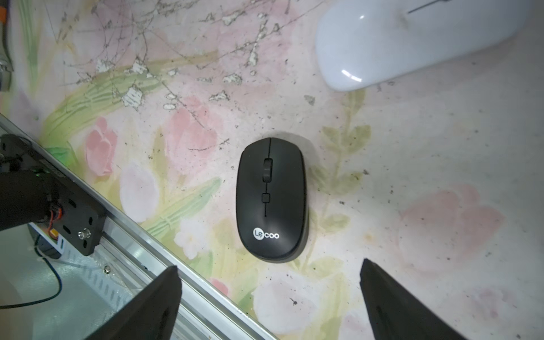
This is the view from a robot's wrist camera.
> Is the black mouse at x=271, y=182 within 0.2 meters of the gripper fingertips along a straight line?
yes
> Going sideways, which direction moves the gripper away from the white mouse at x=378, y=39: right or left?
left
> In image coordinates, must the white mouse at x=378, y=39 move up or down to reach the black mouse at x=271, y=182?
down
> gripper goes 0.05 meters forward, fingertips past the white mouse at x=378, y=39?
no
